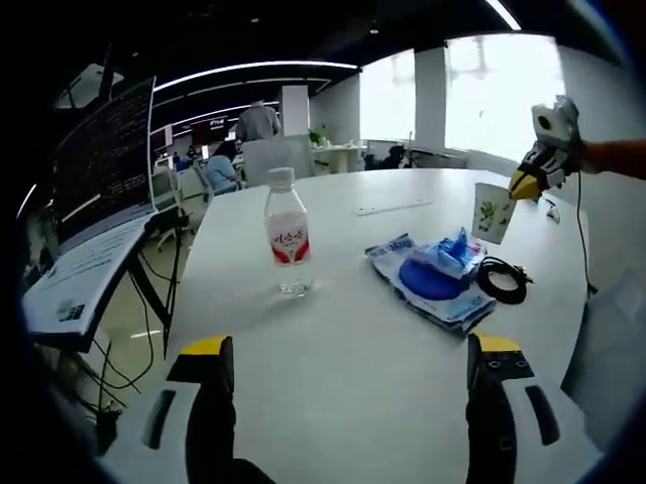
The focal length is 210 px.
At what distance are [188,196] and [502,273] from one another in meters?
5.548

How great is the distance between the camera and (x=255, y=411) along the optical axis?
14.9cm

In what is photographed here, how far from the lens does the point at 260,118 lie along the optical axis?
82.31 inches

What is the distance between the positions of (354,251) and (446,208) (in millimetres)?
402

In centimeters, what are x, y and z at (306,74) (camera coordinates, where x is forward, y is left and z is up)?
(382.5, 90.2, 421.6)

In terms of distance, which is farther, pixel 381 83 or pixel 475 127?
pixel 381 83

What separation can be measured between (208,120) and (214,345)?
3545 mm

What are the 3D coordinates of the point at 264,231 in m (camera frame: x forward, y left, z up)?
(0.499, 0.193, 0.042)

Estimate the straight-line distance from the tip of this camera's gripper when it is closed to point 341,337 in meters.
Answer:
0.126

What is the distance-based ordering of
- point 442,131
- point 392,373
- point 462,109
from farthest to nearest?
point 442,131, point 462,109, point 392,373

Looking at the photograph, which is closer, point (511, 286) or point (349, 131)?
point (511, 286)

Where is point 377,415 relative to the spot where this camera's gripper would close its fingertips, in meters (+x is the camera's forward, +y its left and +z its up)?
(0.027, -0.033, -0.105)

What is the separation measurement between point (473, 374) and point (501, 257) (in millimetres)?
411

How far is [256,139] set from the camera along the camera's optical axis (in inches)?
86.90

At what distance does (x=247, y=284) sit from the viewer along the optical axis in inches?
12.74

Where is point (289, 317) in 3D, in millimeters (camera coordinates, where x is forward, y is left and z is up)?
(266, 72, -91)

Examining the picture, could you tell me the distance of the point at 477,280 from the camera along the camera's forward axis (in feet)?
1.020

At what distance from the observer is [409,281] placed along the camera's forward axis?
0.308 meters

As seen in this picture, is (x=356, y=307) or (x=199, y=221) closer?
(x=356, y=307)

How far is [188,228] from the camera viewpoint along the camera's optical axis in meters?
2.383

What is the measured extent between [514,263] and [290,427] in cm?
48.1

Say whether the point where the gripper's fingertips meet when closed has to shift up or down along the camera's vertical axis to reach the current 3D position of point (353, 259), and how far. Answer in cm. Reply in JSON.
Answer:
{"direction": "up", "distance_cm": 3.0}

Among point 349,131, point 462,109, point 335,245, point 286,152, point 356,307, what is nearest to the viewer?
point 356,307

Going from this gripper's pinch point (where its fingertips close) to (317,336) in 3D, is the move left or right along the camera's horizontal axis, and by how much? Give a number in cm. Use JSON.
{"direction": "left", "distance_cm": 2.9}

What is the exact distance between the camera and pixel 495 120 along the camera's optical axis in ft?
5.690

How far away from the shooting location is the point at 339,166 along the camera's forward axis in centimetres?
407.1

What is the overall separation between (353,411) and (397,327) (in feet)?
0.395
